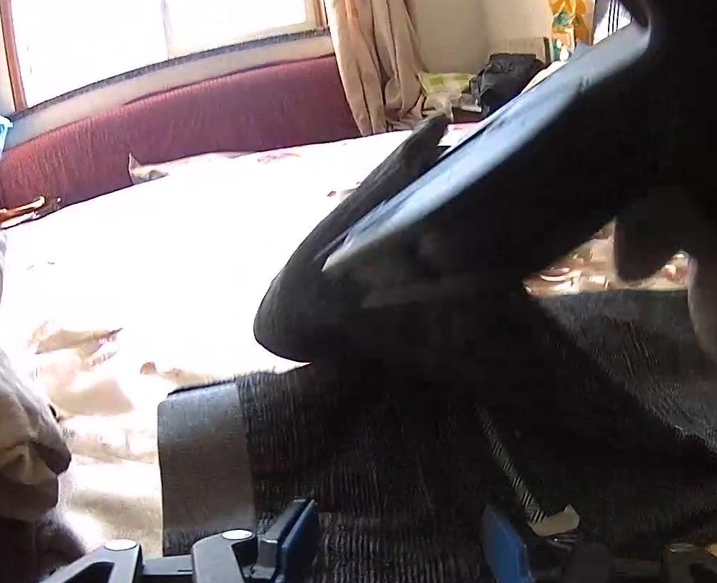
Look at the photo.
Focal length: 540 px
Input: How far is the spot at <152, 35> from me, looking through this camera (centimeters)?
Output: 215.4 centimeters
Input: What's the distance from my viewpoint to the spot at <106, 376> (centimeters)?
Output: 36.3 centimeters
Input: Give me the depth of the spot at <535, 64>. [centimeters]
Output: 175.9 centimeters
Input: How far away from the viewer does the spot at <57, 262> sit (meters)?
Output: 0.697 meters
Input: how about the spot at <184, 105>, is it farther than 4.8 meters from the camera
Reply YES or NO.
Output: NO
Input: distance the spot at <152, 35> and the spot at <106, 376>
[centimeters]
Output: 232.6 centimeters
